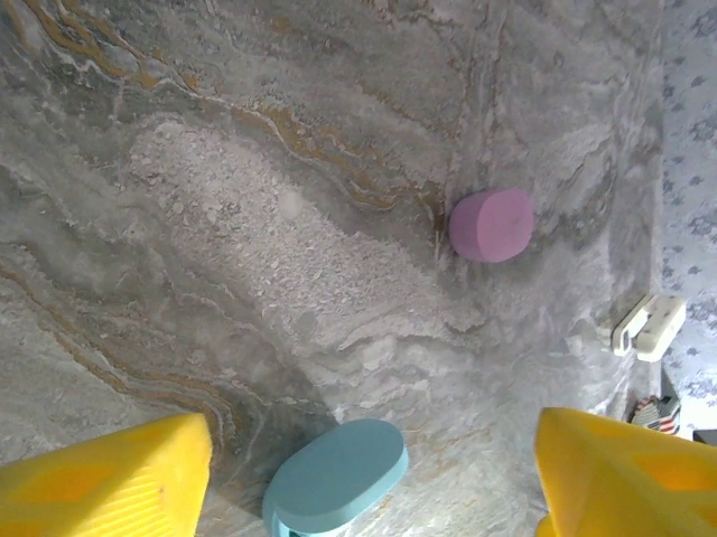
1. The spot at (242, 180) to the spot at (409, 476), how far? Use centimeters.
19.3 centimeters
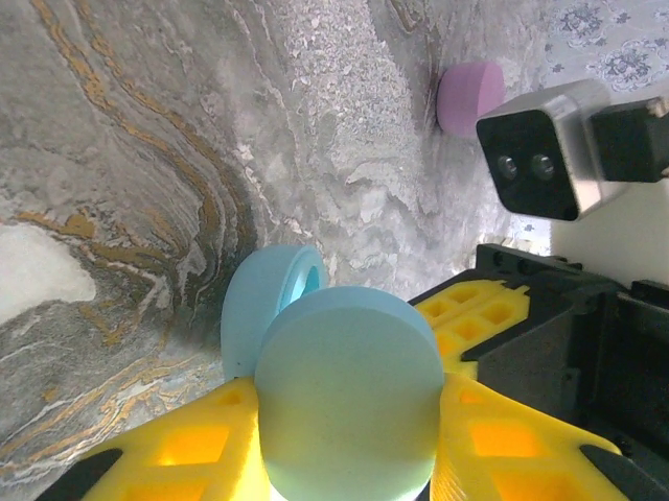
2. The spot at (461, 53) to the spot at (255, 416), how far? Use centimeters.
24.3 centimeters
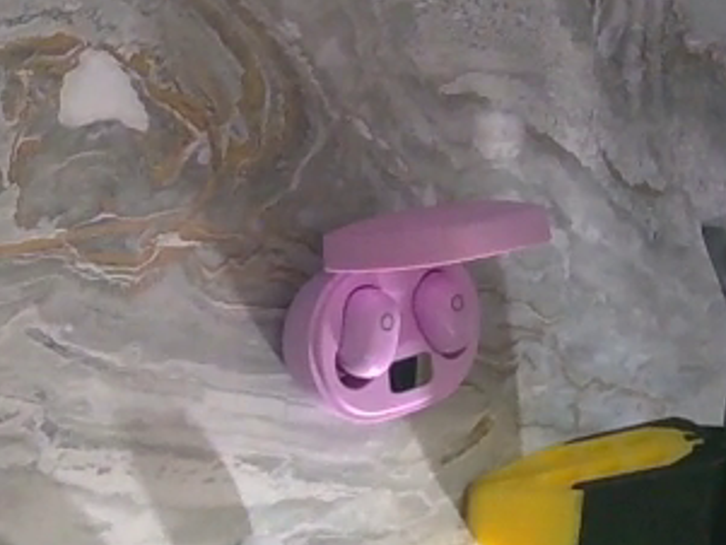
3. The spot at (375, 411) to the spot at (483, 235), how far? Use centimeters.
5.5 centimeters
